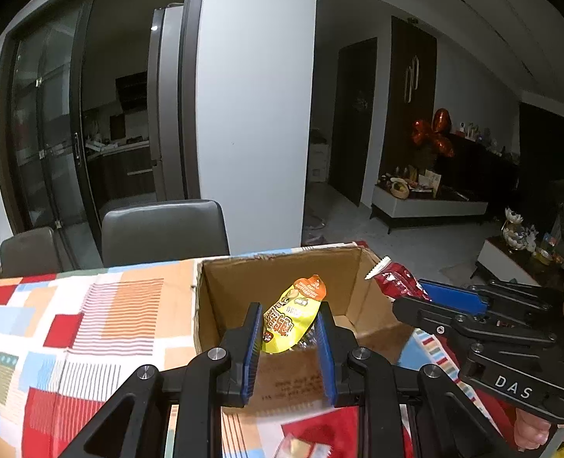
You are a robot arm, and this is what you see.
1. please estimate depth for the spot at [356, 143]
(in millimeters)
2655 mm
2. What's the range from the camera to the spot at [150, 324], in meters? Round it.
0.36 m
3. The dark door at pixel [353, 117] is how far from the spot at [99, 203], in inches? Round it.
138 in
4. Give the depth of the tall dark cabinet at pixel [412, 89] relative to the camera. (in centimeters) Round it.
183 cm
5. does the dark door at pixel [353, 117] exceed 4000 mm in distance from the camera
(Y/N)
N
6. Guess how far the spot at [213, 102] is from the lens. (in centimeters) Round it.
103 cm
